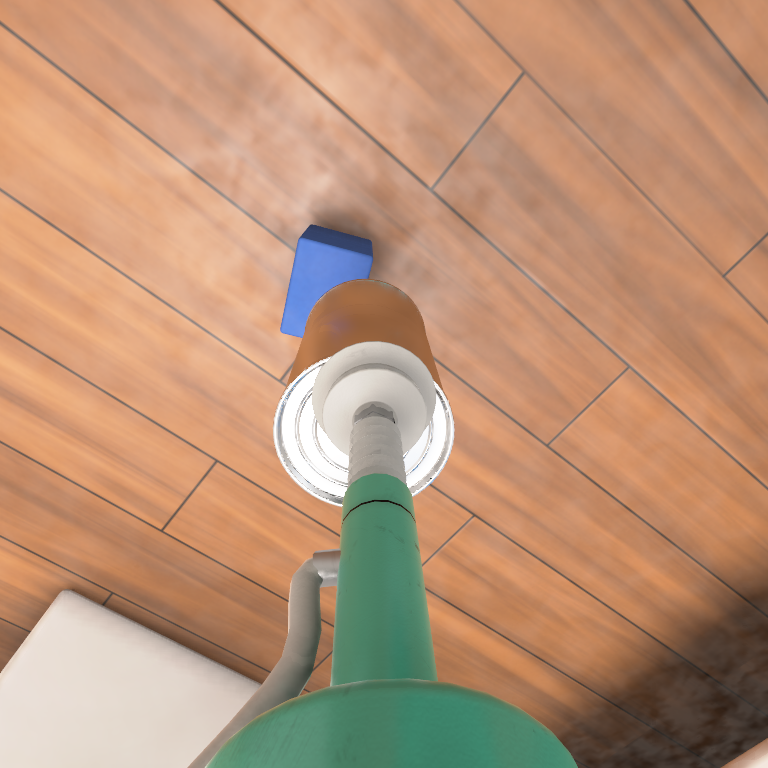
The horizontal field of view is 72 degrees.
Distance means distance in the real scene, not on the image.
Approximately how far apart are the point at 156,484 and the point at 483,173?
473mm

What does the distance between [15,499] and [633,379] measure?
692 mm

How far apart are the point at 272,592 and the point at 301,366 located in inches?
21.50

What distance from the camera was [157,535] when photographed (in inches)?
24.47

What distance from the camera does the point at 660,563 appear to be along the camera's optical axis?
663 millimetres

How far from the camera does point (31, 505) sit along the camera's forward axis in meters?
0.600

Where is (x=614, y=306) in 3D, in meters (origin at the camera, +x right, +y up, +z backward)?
(0.230, 0.077, -0.529)

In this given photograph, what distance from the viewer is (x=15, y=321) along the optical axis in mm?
516

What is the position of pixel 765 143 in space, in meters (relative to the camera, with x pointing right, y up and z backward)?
(0.341, 0.215, -0.474)

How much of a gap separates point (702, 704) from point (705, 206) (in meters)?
0.708

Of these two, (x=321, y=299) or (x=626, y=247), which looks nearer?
(x=321, y=299)

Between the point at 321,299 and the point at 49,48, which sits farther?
the point at 49,48

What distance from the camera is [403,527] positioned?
114mm

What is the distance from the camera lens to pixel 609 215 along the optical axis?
494 millimetres

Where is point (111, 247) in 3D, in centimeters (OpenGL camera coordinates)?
(-25.3, 12.6, -49.1)

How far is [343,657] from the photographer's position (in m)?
0.086

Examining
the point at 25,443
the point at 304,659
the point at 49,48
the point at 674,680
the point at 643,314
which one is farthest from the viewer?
the point at 674,680

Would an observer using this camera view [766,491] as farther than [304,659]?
Yes

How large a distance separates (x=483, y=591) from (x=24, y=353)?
58.4 cm

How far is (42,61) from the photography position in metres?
0.432

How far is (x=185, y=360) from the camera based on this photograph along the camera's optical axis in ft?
1.763

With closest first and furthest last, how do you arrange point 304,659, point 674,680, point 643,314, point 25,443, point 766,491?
point 304,659, point 643,314, point 25,443, point 766,491, point 674,680

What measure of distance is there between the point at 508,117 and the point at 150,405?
1.459 feet
